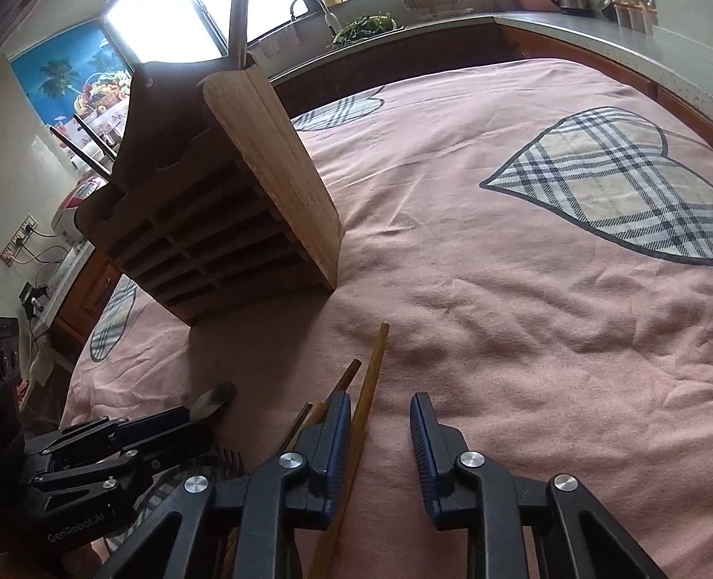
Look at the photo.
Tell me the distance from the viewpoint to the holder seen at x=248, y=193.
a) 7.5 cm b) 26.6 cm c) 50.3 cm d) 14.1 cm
d

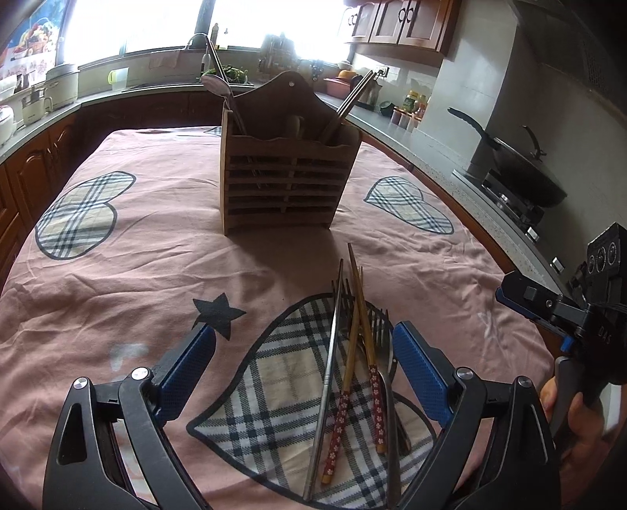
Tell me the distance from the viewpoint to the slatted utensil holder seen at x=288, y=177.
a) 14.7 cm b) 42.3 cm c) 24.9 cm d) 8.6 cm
c

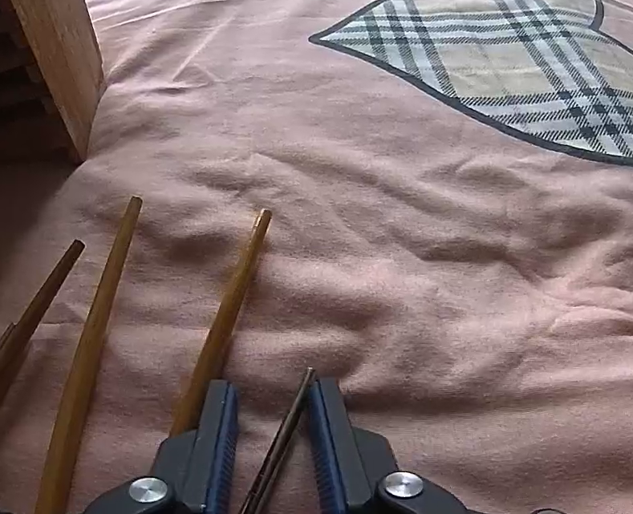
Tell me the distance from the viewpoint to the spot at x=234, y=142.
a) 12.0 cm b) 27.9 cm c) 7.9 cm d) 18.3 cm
d

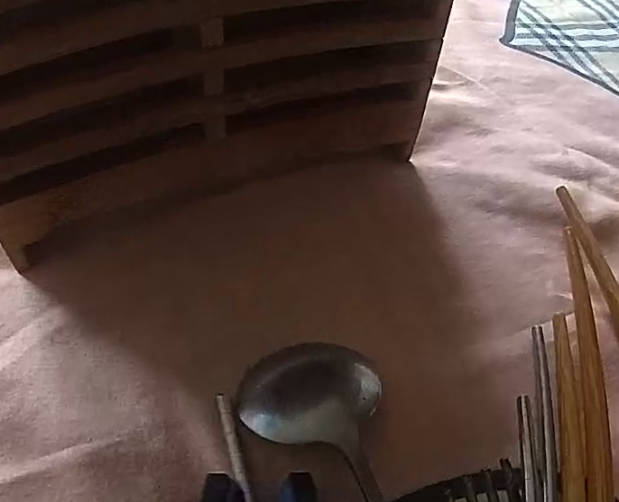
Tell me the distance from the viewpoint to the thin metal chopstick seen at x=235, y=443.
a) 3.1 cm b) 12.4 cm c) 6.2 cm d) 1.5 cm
b

